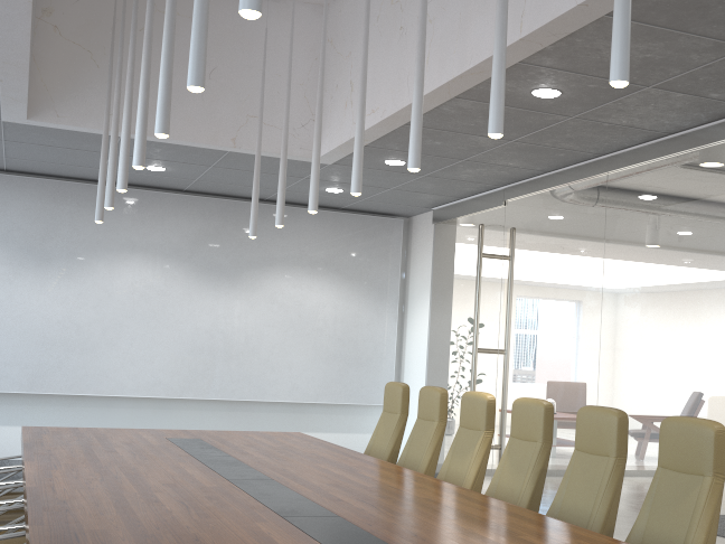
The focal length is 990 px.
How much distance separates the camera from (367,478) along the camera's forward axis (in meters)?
5.81

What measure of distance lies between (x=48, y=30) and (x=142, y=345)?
4.25 metres

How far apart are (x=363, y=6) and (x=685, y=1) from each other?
4.17m

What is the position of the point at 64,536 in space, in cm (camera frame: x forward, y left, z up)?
(370, 108, -97)

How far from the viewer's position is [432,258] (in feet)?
40.8

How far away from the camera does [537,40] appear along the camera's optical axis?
5.74 m

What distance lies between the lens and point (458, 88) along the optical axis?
6888 millimetres

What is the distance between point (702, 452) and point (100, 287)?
29.0ft

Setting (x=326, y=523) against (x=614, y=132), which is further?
(x=614, y=132)

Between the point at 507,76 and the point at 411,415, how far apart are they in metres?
6.97

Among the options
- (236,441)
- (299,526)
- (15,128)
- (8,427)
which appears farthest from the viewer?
(8,427)

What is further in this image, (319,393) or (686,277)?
(319,393)

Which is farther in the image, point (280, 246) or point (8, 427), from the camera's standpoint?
point (280, 246)

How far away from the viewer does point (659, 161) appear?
314 inches

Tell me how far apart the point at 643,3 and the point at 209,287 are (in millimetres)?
8152

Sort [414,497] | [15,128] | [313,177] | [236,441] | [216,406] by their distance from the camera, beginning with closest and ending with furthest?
[414,497]
[313,177]
[236,441]
[15,128]
[216,406]

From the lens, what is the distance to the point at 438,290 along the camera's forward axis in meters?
12.2

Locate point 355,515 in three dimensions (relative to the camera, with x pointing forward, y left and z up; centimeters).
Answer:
(445, 3, -109)

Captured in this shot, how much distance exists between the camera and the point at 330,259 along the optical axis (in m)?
12.9

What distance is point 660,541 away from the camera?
452 cm

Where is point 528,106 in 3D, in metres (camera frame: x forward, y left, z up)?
(7.26, -1.22, 1.21)

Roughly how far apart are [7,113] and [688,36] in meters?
5.82

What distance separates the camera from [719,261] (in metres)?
7.13
